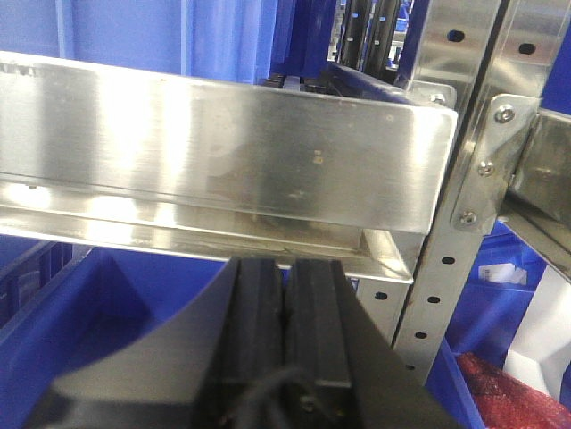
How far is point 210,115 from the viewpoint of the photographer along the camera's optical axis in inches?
8.81

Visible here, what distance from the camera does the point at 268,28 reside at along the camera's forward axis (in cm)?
26.9

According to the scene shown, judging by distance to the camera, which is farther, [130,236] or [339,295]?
[130,236]

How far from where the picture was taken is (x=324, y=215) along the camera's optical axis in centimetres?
24.3

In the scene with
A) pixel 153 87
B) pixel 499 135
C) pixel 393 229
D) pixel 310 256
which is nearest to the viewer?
pixel 153 87

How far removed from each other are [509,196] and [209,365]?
1.338 ft

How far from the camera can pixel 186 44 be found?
219mm

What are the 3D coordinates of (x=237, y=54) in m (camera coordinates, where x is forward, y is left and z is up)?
(0.238, 0.020, 0.076)

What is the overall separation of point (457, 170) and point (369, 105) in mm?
189

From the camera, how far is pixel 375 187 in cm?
23.7

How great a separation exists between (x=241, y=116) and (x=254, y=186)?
0.038 meters

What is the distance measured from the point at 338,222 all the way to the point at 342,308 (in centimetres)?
15.4

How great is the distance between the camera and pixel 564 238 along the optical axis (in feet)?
1.151

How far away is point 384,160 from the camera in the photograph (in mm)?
232

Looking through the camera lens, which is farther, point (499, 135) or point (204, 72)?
point (499, 135)

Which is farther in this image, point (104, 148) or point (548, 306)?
point (548, 306)

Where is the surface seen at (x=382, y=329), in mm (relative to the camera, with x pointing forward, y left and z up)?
(449, -109, -136)

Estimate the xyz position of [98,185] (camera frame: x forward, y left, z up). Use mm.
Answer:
(240, 96, 5)

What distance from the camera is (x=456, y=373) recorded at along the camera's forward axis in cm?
66.7

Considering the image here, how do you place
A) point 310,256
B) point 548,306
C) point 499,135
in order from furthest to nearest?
point 548,306 > point 499,135 > point 310,256

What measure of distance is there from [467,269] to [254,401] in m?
0.398

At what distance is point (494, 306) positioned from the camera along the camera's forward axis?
911 millimetres

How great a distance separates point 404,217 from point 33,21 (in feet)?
0.716
